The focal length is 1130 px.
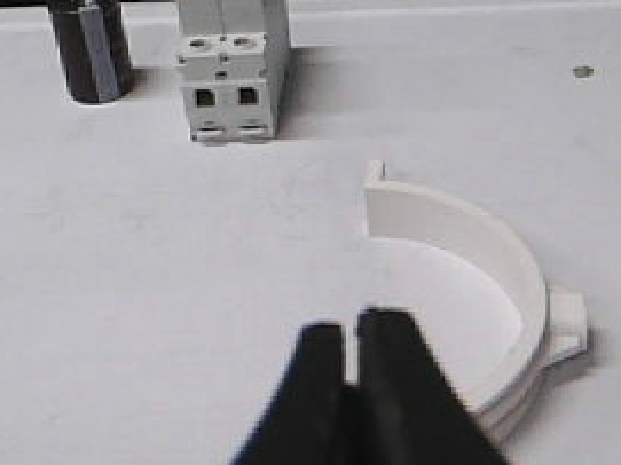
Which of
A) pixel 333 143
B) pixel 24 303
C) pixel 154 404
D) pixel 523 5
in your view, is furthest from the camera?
pixel 523 5

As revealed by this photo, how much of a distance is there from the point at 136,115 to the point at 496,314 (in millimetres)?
197

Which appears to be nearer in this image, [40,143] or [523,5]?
[40,143]

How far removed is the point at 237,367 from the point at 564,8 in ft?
0.890

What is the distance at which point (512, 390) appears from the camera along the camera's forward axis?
32.3 centimetres

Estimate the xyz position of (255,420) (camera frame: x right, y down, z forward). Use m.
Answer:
(-0.016, 0.055, 0.346)

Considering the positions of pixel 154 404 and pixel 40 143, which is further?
pixel 40 143

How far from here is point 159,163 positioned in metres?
0.460

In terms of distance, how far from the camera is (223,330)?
37.8 centimetres

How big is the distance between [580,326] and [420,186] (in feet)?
0.269

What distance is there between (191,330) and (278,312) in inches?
1.15

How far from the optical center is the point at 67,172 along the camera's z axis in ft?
1.517

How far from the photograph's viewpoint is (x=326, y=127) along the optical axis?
0.471m

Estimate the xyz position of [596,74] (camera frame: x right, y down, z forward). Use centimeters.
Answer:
(12.5, -6.8, 48.3)

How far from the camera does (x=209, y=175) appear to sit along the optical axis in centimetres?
45.1

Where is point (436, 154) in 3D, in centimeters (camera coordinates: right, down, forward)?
(5.0, -3.1, 44.8)

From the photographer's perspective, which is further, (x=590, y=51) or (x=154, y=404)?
(x=590, y=51)

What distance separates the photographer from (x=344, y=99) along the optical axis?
19.19 inches

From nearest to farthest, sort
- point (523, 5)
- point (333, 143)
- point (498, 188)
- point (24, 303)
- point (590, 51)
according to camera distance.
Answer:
point (24, 303), point (498, 188), point (333, 143), point (590, 51), point (523, 5)

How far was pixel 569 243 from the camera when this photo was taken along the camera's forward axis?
396 millimetres

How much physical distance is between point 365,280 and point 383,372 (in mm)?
290

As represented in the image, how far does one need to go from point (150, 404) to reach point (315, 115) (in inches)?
6.57

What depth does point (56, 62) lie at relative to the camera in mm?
538
